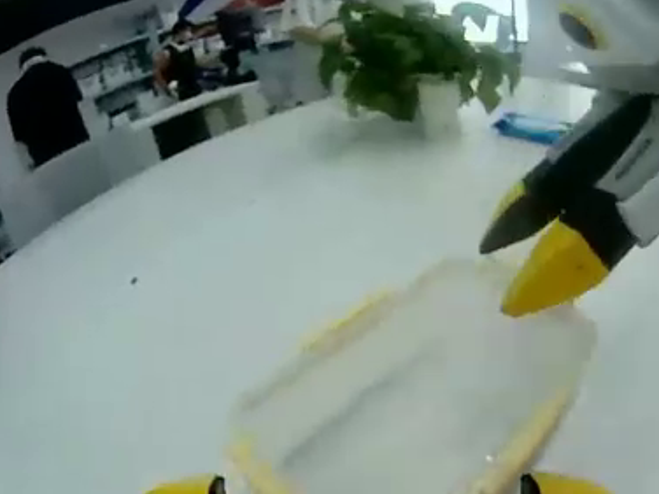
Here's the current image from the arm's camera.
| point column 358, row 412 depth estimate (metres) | 0.20 |
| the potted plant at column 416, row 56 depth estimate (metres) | 0.56 |
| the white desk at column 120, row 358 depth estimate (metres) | 0.30 |
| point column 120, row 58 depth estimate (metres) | 3.12 |
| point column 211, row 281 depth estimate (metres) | 0.38 |
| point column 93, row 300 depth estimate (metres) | 0.41 |
